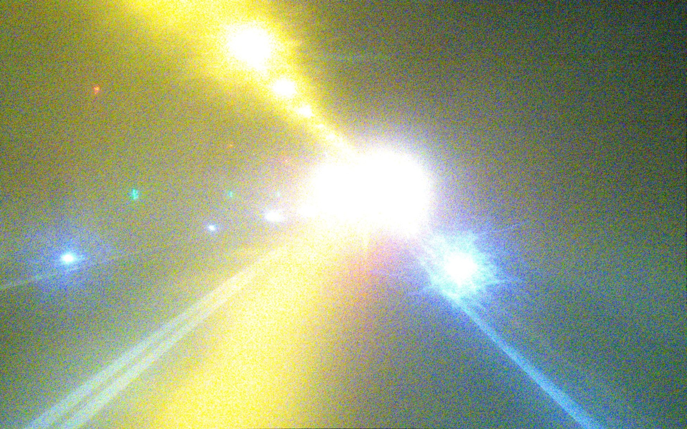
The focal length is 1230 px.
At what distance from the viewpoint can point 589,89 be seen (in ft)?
56.9

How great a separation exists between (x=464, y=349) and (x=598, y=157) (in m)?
5.77

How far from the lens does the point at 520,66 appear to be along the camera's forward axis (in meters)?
23.4

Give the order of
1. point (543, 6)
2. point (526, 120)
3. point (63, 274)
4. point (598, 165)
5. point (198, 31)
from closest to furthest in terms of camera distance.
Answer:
1. point (598, 165)
2. point (543, 6)
3. point (63, 274)
4. point (526, 120)
5. point (198, 31)

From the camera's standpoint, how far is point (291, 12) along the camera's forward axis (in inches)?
958

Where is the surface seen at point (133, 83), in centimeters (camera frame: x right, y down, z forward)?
(-581, -354, 3432)

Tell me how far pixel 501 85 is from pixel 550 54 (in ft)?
23.7

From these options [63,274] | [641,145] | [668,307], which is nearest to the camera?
[668,307]

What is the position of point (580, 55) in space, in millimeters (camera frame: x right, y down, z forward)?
(3397, -2181, 17371)

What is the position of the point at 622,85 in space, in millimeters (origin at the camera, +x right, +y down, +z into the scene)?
(3468, -1530, 15152)

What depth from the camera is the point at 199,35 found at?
2757 centimetres

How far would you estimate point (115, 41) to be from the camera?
26887 mm

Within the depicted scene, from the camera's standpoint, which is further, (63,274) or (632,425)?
(63,274)

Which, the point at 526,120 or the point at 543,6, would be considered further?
the point at 526,120

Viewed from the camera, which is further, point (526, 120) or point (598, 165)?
point (526, 120)

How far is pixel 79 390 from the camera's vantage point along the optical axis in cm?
886

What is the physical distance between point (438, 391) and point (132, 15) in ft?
54.4

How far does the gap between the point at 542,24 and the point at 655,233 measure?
6930mm

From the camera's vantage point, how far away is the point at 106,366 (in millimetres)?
10233

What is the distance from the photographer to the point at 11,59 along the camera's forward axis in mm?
24833

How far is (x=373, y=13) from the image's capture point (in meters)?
24.0

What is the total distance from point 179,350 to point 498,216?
19.1m

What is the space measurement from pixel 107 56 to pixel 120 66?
2132 millimetres
